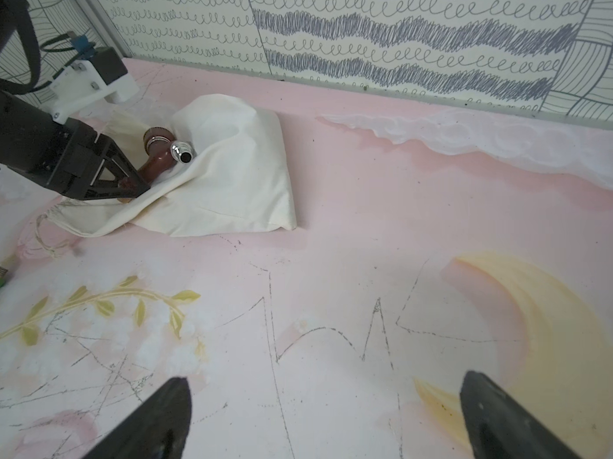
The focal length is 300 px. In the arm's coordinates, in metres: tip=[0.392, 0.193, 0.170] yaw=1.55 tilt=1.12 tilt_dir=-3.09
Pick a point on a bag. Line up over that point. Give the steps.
Bag: pixel (234, 181)
Spot straight below the gripper: (353, 434)
Error right in the image ≈ -0.107 m
Error up in the image ≈ 0.197 m
Image right, in the arm's axes = (cos(yaw), sin(yaw)) = (cos(1.55), sin(1.55)) = (0.021, 1.000)
Image up, in the arm's axes = (-sin(yaw), cos(yaw)) = (-1.000, 0.021)
Move = error right * image right + error up * image up = -0.107 * (0.021, 1.000) + 0.197 * (-1.000, 0.021) = (-0.199, -0.103) m
Target = tip + move = (0.392, 0.193) + (-0.199, -0.103) = (0.193, 0.090) m
Distance to move = sqrt((-0.199)^2 + (-0.103)^2) = 0.224 m
Lined up before moving (within 0.02 m)? 0.224 >= 0.02, so no
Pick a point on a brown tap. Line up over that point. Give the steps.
Brown tap: pixel (159, 158)
Spot straight below the gripper: (353, 434)
Error right in the image ≈ -0.226 m
Error up in the image ≈ 0.265 m
Image right, in the arm's axes = (cos(yaw), sin(yaw)) = (cos(1.55), sin(1.55)) = (0.021, 1.000)
Image up, in the arm's axes = (-sin(yaw), cos(yaw)) = (-1.000, 0.021)
Move = error right * image right + error up * image up = -0.226 * (0.021, 1.000) + 0.265 * (-1.000, 0.021) = (-0.270, -0.220) m
Target = tip + move = (0.392, 0.193) + (-0.270, -0.220) = (0.122, -0.027) m
Distance to move = sqrt((-0.270)^2 + (-0.220)^2) = 0.348 m
Lined up before moving (within 0.02 m)? 0.348 >= 0.02, so no
